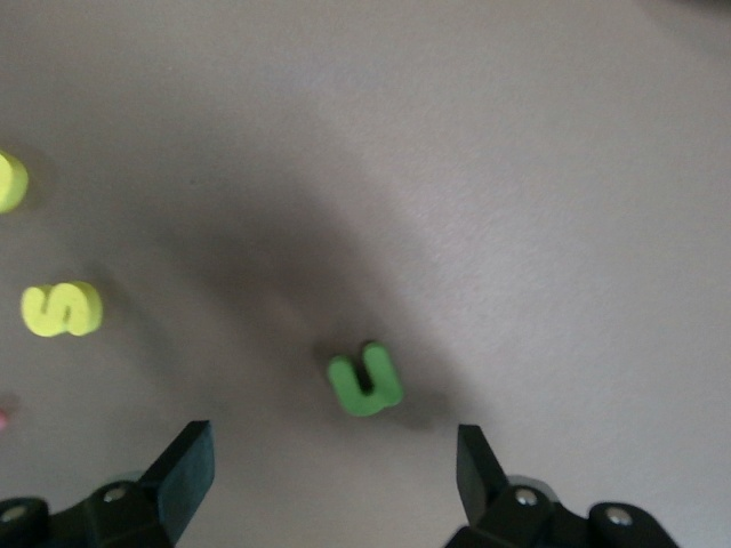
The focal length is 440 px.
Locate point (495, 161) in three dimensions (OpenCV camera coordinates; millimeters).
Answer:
(49, -44, 169)

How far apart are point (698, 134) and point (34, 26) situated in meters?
0.253

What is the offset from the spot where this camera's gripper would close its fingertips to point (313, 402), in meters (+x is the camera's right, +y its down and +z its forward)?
(-0.011, -0.009, 0.012)

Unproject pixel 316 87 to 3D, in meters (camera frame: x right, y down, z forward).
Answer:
(-0.019, -0.071, 0.165)

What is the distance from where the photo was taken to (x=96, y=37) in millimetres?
162

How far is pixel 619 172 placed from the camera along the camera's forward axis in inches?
6.70

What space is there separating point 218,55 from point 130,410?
0.142 metres

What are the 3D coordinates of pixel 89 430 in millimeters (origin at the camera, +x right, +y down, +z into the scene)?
(-112, 62, 175)

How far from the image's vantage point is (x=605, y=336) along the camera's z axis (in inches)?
6.92

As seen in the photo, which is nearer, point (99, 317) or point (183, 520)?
point (183, 520)

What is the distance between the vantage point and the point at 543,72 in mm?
166

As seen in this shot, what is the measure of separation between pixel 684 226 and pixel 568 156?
0.055 meters

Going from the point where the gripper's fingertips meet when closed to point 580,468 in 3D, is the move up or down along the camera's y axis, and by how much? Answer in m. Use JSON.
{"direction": "down", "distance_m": 0.020}

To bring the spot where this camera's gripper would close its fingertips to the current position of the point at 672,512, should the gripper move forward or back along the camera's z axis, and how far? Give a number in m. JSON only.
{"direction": "forward", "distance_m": 0.019}

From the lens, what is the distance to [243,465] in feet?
0.582

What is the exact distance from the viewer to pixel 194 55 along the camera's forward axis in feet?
0.536

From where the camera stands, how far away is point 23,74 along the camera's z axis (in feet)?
0.535

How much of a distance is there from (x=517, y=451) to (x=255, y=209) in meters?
0.143

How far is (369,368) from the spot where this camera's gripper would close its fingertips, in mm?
27

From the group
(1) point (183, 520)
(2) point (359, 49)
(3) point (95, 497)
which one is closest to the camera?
(3) point (95, 497)

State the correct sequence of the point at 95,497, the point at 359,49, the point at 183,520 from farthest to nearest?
1. the point at 359,49
2. the point at 183,520
3. the point at 95,497

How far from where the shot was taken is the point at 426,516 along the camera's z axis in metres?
0.181

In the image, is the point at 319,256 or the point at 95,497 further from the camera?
the point at 319,256

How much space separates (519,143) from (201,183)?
122mm

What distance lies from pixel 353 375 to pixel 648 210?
132 mm

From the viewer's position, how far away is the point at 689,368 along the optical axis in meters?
0.178
